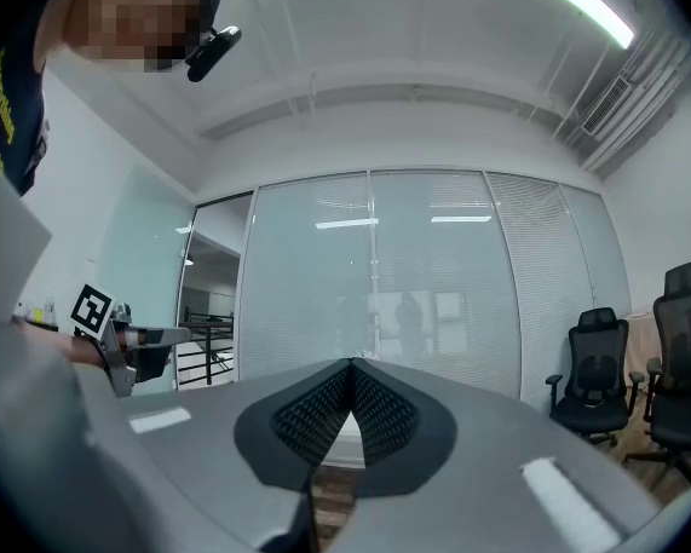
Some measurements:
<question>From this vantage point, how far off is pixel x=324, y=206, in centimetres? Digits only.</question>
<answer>146.6</answer>
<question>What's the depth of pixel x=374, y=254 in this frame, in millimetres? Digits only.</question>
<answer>1303</answer>
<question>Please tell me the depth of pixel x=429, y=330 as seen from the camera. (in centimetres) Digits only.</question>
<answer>112.9</answer>
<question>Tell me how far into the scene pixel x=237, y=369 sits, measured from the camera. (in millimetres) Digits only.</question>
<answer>1272</answer>
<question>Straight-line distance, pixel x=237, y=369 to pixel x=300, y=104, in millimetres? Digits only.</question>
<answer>2918</answer>
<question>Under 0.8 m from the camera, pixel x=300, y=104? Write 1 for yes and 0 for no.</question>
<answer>0</answer>
